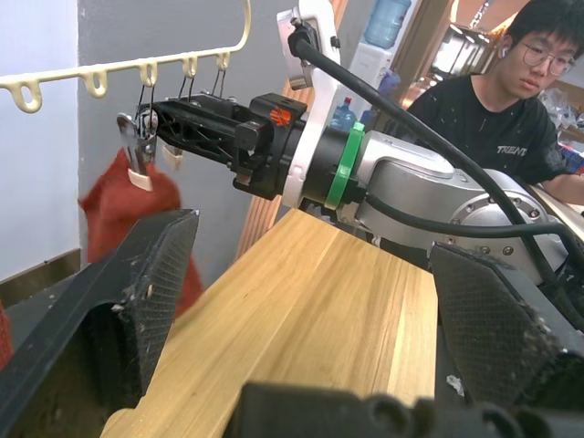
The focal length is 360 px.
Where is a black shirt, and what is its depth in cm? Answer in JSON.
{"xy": [514, 141], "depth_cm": 92.7}
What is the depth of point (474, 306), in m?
0.083
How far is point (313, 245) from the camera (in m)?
0.619
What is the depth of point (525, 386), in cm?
6.6
